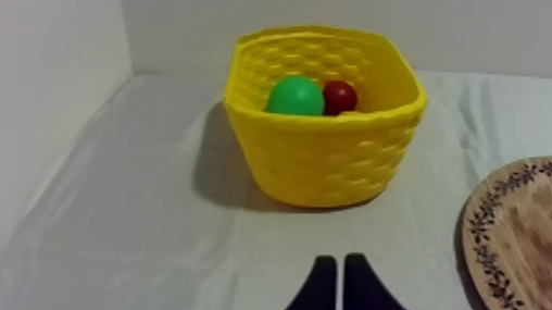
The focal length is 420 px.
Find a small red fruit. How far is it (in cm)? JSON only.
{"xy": [340, 96], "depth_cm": 52.9}
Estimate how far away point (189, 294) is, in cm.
34.3
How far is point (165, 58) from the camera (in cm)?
70.5
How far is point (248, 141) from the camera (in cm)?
38.2
